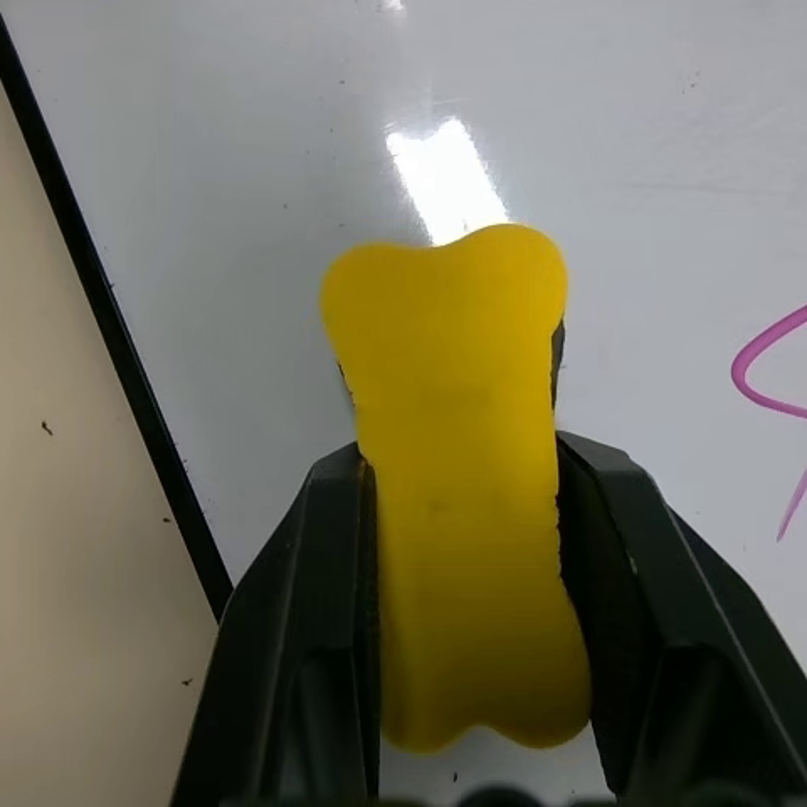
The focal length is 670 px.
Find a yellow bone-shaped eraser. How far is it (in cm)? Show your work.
Location: (459, 506)
Edge pixels: (441, 246), (468, 728)
Apparent size = √((468 − 441)² + (728 − 246)²) = 483 px
Actual size ≈ 6.0 cm
Distance = focal length × actual size ÷ apparent size = 670 × 6.0 ÷ 483 = 8.3 cm
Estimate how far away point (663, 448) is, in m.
0.116
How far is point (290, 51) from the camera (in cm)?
12.9
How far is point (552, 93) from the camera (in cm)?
12.6
